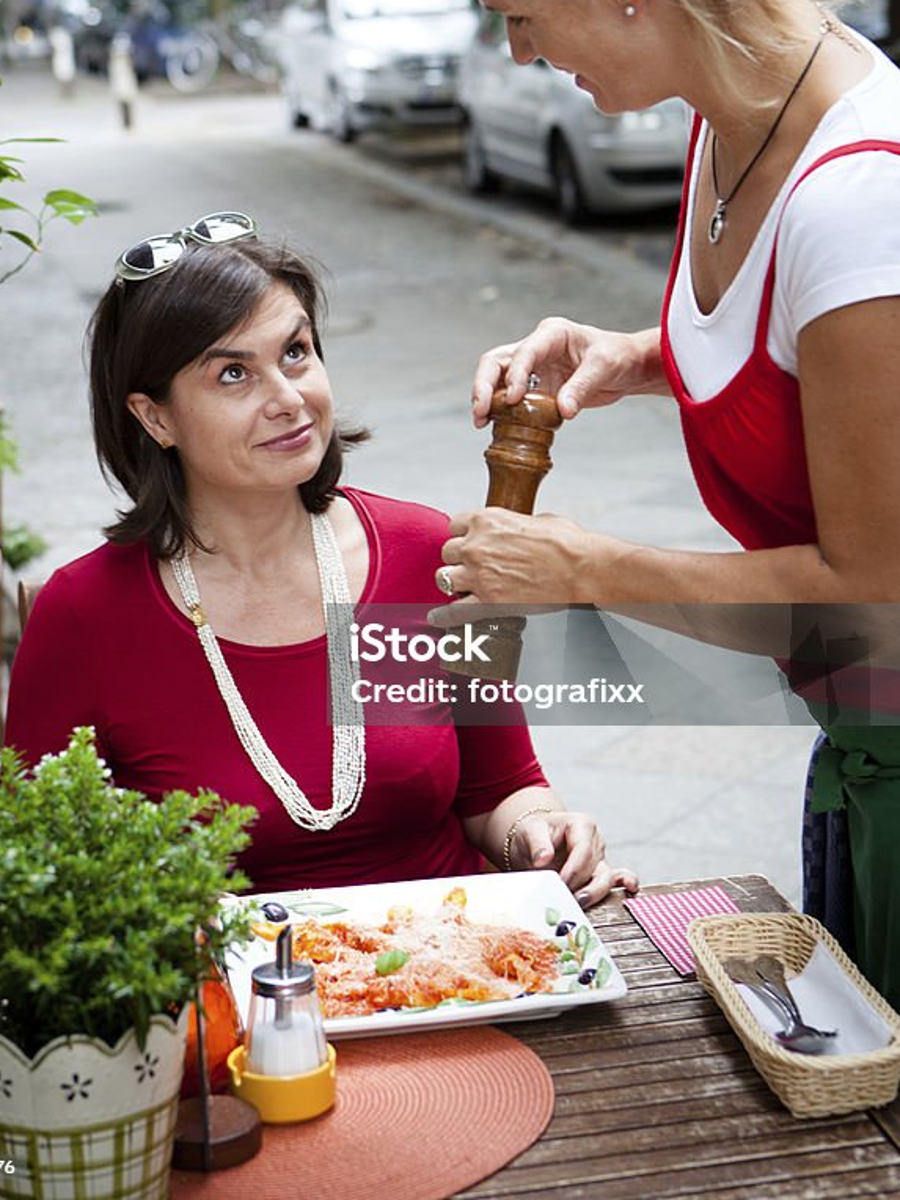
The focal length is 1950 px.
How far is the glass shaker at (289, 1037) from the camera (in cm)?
182.9
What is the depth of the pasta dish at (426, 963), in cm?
208.2
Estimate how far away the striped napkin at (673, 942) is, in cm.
230.9
